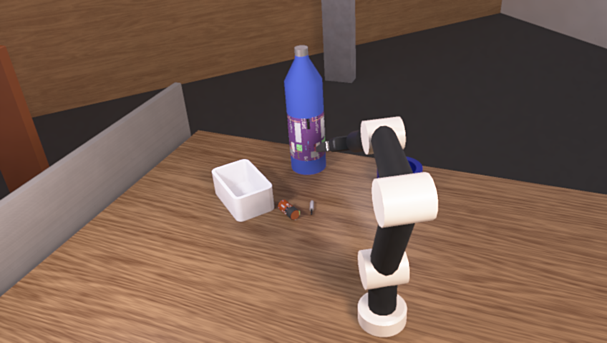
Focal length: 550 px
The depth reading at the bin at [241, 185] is 133 cm.
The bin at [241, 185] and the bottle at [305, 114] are 23 cm apart.
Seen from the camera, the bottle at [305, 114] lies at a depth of 127 cm.
